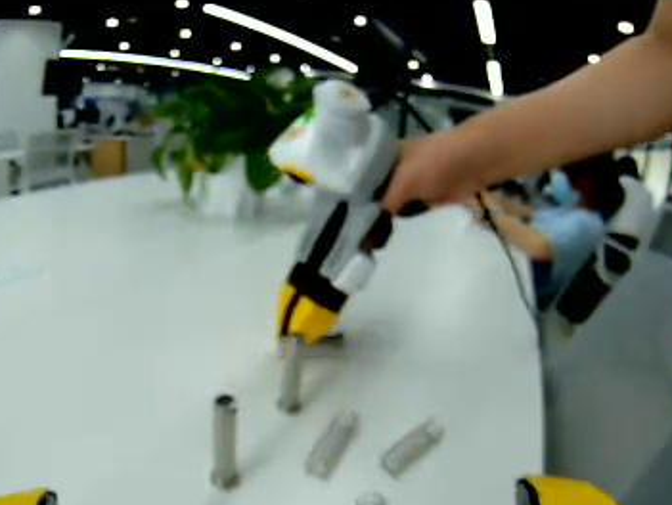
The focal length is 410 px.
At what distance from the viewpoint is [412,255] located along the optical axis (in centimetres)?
68.2

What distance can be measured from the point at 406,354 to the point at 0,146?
4399mm

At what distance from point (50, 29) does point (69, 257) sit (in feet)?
18.146

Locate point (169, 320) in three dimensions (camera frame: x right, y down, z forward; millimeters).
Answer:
(-157, 62, 356)

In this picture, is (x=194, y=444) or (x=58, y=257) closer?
(x=194, y=444)

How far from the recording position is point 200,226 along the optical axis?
68.2 centimetres

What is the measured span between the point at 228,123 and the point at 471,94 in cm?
575.6

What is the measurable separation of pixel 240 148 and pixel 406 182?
1.514ft

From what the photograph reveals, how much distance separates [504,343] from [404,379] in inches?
6.23

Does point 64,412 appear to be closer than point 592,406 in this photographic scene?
Yes

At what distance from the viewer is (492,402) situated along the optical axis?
306 mm

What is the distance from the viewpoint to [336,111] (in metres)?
0.265

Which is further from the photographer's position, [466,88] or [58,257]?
[466,88]

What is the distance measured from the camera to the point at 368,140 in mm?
282

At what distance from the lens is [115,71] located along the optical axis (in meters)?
4.925

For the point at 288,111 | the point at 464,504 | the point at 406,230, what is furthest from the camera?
the point at 406,230

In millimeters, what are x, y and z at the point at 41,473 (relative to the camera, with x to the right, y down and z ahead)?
(-164, 122, 158)

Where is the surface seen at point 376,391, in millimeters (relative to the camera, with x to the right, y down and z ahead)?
(33, 106, 301)

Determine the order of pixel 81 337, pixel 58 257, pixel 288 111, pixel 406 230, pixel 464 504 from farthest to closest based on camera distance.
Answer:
1. pixel 406 230
2. pixel 288 111
3. pixel 58 257
4. pixel 81 337
5. pixel 464 504

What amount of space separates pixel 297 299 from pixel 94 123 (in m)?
5.978

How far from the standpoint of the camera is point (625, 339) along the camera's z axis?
285mm

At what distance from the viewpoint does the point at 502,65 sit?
5.170 metres

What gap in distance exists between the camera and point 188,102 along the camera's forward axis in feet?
2.382
